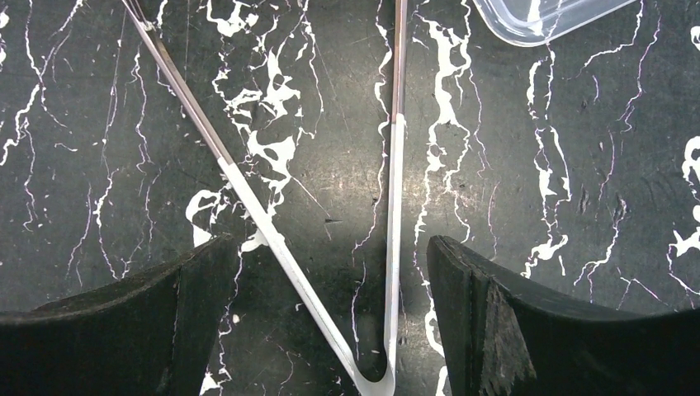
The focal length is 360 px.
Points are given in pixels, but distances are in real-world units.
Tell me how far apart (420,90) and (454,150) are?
0.040 m

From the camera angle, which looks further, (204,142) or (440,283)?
(204,142)

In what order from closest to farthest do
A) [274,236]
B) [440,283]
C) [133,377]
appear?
1. [133,377]
2. [440,283]
3. [274,236]

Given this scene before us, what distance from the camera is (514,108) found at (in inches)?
8.22

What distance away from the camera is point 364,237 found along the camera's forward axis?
0.203 meters

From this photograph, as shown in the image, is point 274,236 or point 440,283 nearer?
point 440,283

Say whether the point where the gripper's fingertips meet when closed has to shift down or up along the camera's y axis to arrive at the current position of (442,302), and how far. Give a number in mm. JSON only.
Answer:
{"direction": "down", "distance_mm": 19}

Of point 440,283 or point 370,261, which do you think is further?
point 370,261

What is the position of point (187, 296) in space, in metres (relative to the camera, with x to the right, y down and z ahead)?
(-0.047, 0.028, 0.104)

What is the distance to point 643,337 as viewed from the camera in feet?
0.154

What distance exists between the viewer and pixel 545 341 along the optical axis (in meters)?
0.064

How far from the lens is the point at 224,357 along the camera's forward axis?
0.197 m

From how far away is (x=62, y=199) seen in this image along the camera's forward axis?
0.664ft

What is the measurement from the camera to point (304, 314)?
199mm

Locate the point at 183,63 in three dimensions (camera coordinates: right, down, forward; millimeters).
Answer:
(-98, -81, 209)

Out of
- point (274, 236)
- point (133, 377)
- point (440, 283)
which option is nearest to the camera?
point (133, 377)

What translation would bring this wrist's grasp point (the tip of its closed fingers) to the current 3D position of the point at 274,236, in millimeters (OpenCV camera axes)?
(-33, 2, 46)

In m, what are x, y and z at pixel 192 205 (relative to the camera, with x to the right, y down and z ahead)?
(-0.090, 0.002, 0.203)

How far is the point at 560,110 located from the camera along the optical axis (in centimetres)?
20.9

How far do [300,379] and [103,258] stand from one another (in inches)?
5.10

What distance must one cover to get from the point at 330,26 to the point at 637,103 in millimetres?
188

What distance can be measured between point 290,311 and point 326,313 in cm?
2.0

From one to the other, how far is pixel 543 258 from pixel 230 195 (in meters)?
0.182

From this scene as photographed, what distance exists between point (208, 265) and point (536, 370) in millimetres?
100

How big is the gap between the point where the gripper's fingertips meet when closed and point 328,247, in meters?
0.054

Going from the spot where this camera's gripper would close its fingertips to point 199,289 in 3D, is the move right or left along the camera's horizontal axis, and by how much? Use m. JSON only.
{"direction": "left", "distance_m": 0.039}

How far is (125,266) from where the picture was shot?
7.88 inches
